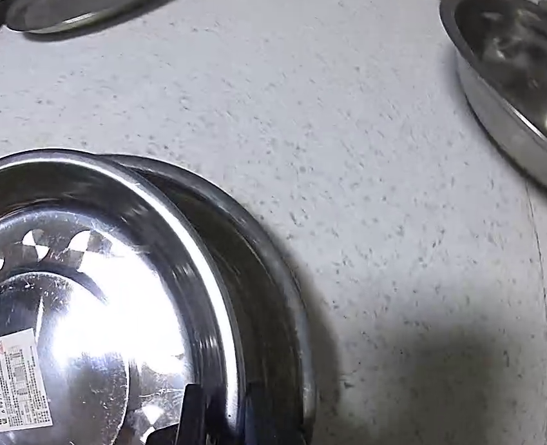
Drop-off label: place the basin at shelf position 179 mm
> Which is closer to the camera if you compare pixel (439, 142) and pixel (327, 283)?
pixel (327, 283)
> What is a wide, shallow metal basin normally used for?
Holding or washing food
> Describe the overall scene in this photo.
Several shiny metal basins or dishes sit on a pale, speckled surface. Two overlap at the lower left, one with a printed sticker inside, while others are partly visible at the upper left and upper right. Dark gripper tips show at the bottom edge.
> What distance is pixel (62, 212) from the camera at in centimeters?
15.0 centimetres
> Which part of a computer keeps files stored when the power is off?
The storage drive
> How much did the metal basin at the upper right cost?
I can't tell its price from the photo.
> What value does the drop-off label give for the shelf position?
179 mm
